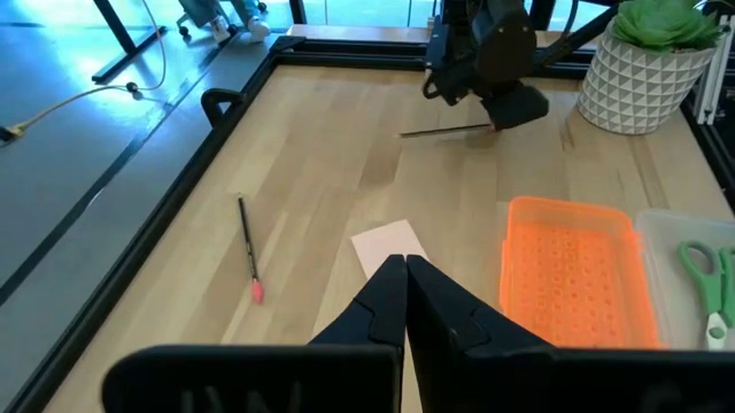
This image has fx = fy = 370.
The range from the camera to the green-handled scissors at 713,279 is 38.7 cm.
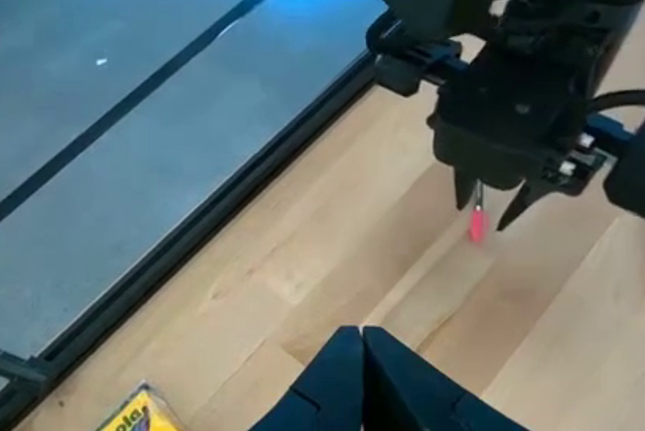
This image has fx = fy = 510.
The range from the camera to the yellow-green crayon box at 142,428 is 33.3 cm.
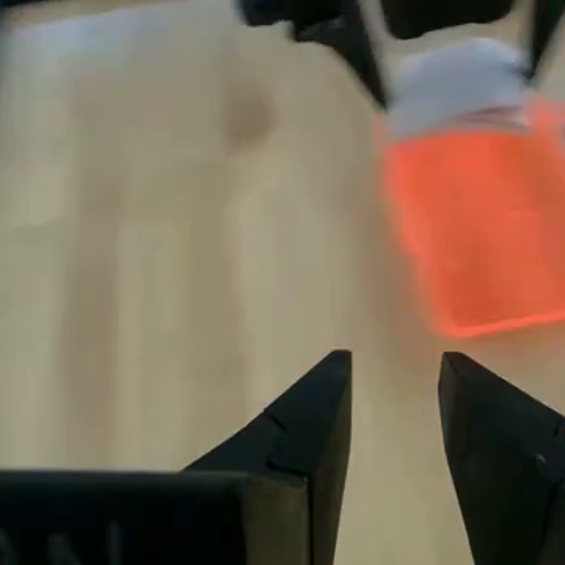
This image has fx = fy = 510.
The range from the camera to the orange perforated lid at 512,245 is 39.2 cm.
